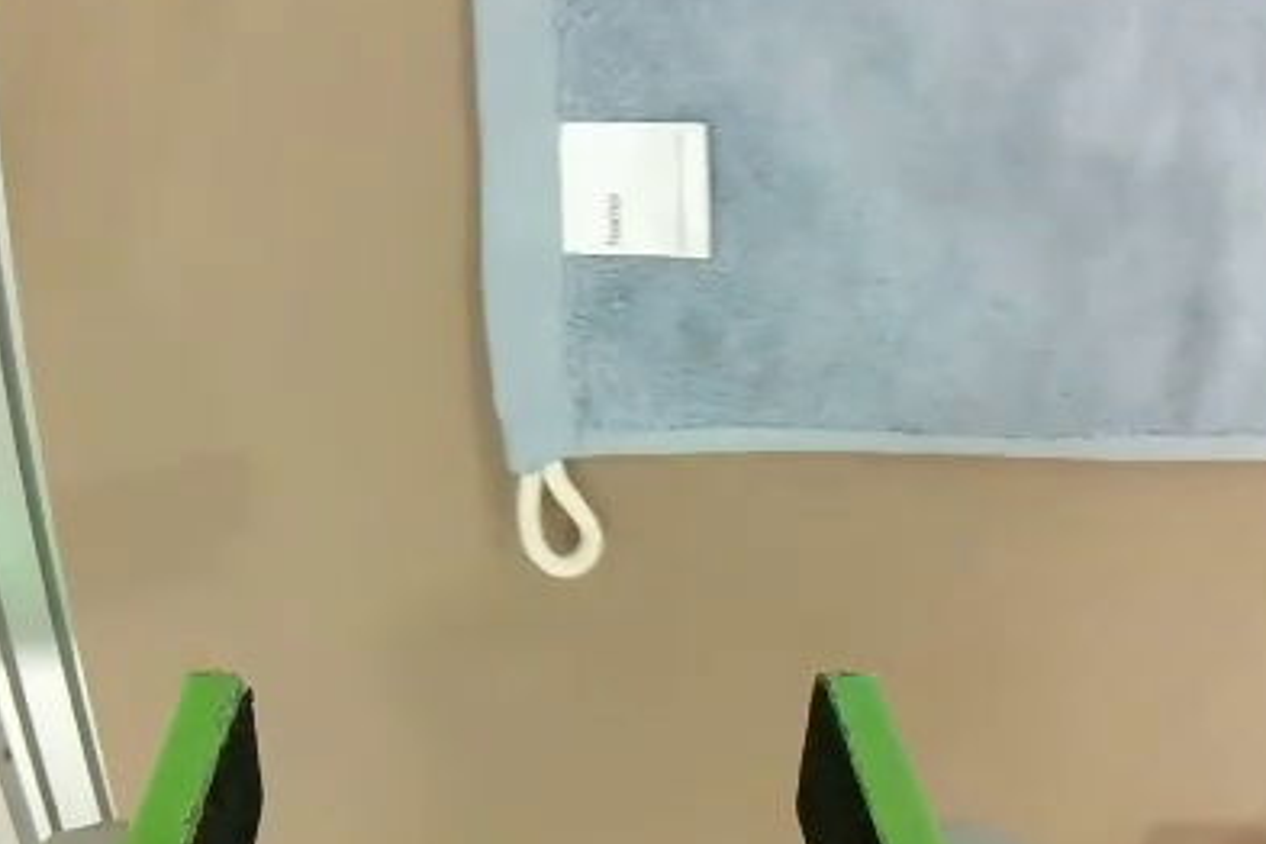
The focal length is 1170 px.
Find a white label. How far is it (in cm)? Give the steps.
Pixel: (636, 191)
Edge pixels: (562, 191), (710, 191)
Apparent size = 710 - 562 = 148 px
True size: about 3.4 cm
Distance from the camera = focal length * true size / apparent size = 1170 * 3.4 / 148 = 26.9 cm
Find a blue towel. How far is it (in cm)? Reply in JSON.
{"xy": [1006, 8], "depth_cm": 24.2}
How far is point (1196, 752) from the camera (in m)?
0.316
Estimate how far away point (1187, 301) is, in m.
0.264
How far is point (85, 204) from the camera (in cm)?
27.2
